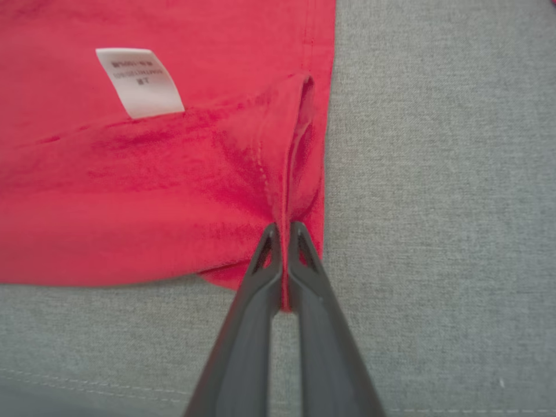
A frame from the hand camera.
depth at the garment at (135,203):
6.1 inches
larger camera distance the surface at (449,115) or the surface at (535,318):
The surface at (449,115)
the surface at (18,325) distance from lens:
6.1 inches
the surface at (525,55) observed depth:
5.9 inches
